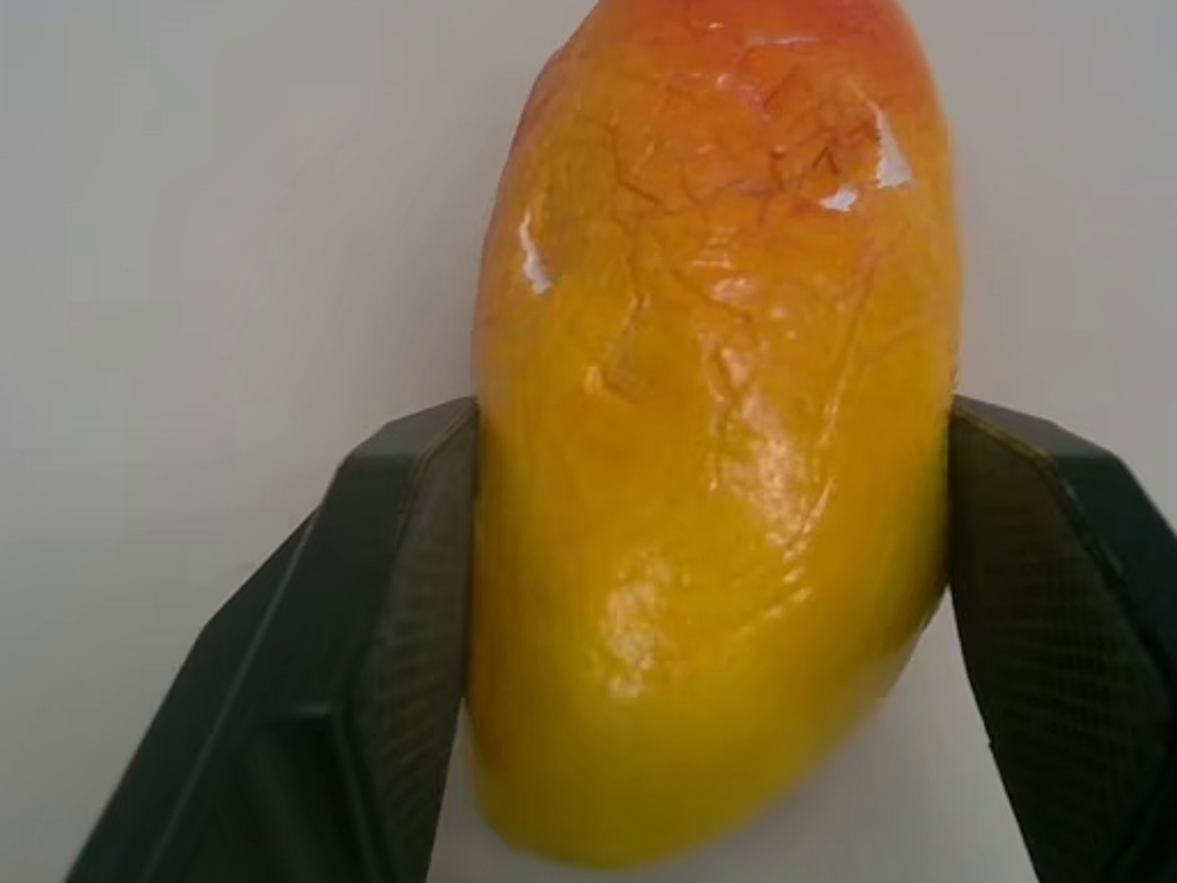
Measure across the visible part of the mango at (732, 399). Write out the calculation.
Physical span: about 4.4 cm
Opposite edges: (479, 395), (949, 404)
Span in pixels = sqrt((949 - 479)^2 + (404 - 395)^2) = 470 px
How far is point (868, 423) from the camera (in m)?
0.078
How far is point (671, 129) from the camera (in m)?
0.084
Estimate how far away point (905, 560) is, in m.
0.081
